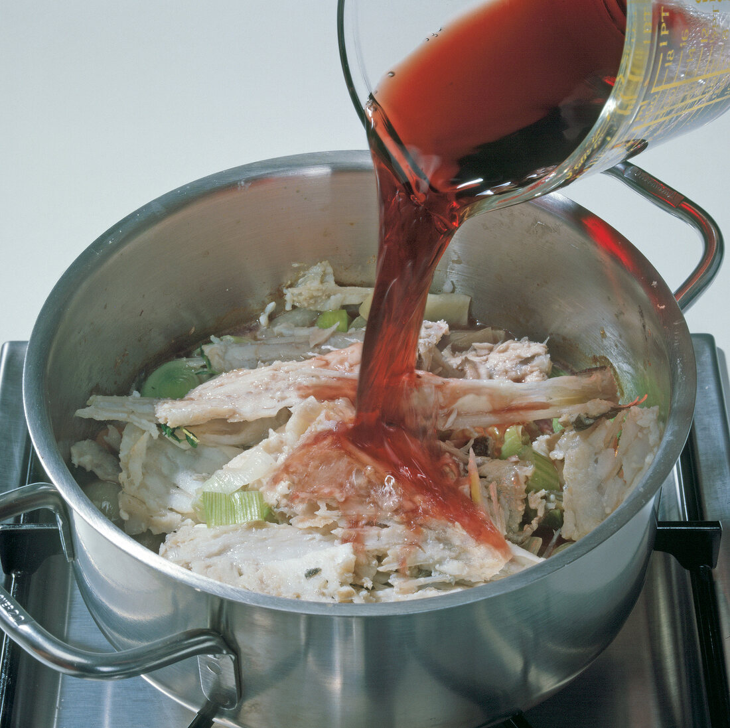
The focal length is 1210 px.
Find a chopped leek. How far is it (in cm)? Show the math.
Location: (233, 508)
Endpoints: (203, 508), (269, 508)
Size in pixels = 269 − 203 = 66 px
Actual size ≈ 2.5 cm
Distance from the camera = focal length × actual size / size in pixels = 1210 × 2.5 / 66 = 45.8 cm
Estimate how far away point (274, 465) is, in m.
0.465
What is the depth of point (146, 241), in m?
0.495
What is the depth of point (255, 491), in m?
0.460
